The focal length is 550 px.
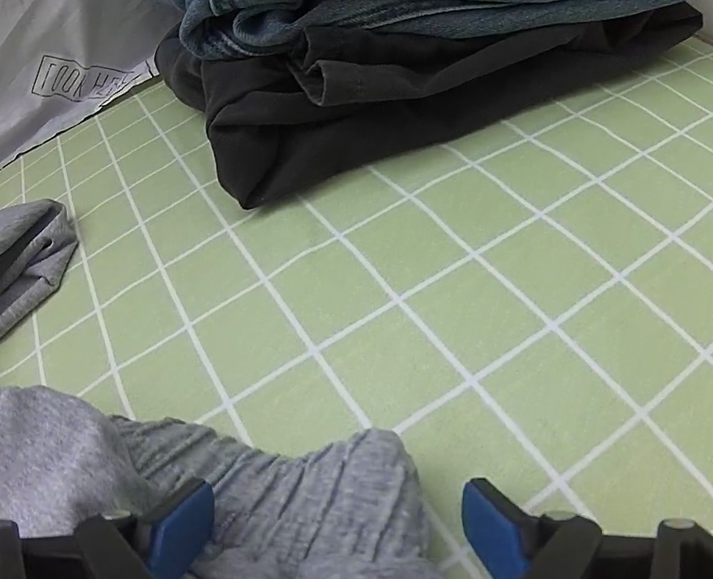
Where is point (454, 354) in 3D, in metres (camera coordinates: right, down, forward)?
(0.035, 0.023, 0.191)

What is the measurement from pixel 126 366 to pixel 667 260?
23.1cm

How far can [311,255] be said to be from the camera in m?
0.238

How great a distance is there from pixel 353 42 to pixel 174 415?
0.182 metres

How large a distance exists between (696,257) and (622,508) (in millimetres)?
115

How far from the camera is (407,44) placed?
0.248 m

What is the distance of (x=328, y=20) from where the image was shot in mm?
234

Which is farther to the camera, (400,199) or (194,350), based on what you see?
(400,199)

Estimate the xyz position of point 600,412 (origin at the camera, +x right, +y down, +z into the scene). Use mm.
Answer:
(80, 39, 164)

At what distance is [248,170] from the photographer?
0.251m

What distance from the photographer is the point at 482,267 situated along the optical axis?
8.45 inches

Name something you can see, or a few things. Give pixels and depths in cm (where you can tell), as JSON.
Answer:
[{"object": "green checked sheet", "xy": [588, 302], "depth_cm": 19.4}, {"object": "elastic waistband", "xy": [301, 471]}]

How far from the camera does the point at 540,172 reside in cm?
24.6

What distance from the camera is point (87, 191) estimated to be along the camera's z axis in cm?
32.9

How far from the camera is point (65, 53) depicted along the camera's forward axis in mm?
394

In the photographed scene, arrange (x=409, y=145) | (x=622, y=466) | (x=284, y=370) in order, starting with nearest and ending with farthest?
1. (x=622, y=466)
2. (x=284, y=370)
3. (x=409, y=145)

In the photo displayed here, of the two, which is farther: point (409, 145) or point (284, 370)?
point (409, 145)

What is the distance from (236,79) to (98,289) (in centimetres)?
12.5
